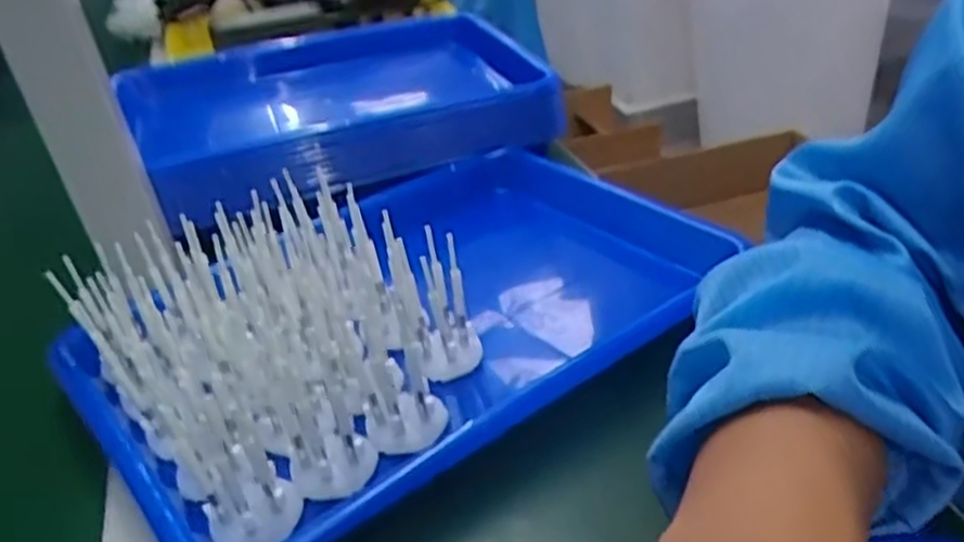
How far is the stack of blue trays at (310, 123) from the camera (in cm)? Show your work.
Edges: (144, 166), (550, 66)
Physical size ≈ 34.3 cm
Size in the image = √((550 - 144)² + (166 - 66)²) = 418 px
Focal length ≈ 840 px
Depth = focal length · physical size / size in the image = 840 · 34.3 / 418 = 68.9 cm
